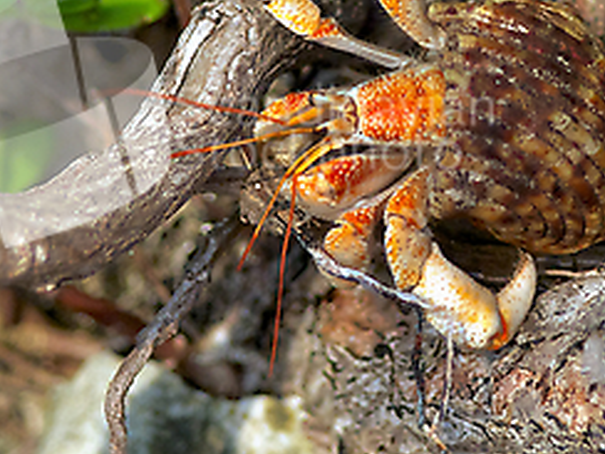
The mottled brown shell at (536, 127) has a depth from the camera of 0.134m.
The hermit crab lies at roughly 0.138m from the camera.
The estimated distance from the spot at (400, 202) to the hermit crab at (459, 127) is 0.011m.
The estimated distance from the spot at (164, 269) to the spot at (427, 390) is 0.061m.
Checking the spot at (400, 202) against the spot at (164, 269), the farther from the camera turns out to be the spot at (164, 269).
